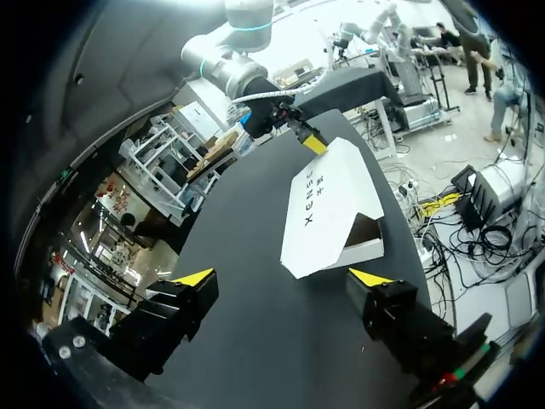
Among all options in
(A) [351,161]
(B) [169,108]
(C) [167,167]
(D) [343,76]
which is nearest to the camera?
(A) [351,161]

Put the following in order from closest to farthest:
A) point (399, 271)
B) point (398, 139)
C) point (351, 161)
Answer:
point (399, 271)
point (351, 161)
point (398, 139)

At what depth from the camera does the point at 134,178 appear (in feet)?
7.90

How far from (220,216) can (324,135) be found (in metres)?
0.45

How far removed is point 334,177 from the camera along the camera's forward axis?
0.25m

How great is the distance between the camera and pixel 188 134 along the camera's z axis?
129.04 inches

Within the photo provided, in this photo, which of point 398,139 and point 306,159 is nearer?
point 306,159

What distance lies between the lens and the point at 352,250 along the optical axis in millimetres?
222

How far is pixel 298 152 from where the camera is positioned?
0.57 m

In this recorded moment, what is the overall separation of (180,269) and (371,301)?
0.62m

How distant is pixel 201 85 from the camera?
3.66m

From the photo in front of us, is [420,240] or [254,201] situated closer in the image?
[254,201]

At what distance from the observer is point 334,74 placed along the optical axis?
4.449 feet

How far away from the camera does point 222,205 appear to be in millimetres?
647

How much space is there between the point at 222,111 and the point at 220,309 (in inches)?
198.03

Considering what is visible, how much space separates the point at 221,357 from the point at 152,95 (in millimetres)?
4625

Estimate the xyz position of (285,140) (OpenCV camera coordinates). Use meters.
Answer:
(0.023, -0.300, 0.723)

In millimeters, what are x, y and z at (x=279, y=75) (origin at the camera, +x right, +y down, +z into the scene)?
(-12, -3361, 3535)

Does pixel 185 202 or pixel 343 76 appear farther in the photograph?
pixel 185 202

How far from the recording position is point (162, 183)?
2622 millimetres

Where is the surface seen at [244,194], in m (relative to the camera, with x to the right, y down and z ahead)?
(-0.119, -0.054, 0.594)

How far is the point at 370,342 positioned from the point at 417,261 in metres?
0.12

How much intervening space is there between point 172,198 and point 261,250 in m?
3.19
